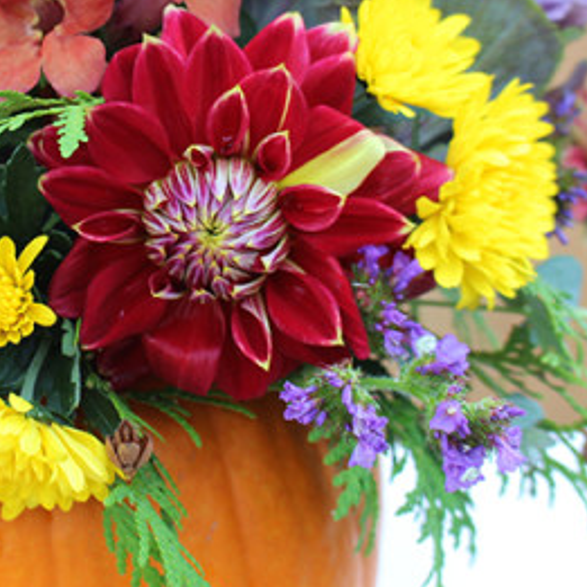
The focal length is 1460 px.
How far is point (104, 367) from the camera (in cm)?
38.1
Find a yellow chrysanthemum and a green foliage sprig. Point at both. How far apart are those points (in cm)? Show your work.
Yellow chrysanthemum: pixel (491, 201), depth ≈ 38.0 cm
Green foliage sprig: pixel (16, 115), depth ≈ 37.4 cm
Gap in the image plane ≈ 12.5 cm
Depth gap = 38.0 - 37.4 = 0.6 cm
Distance = sqrt(gap in the image plane^2 + depth gap^2) = sqrt(12.5^2 + 0.6^2) = 12.5 cm
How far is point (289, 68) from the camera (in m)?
0.360
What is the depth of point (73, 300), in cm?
37.4
